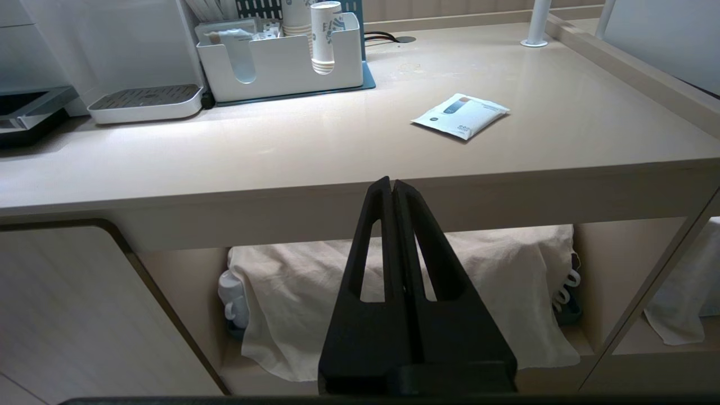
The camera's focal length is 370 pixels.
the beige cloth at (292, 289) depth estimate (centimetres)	77.1
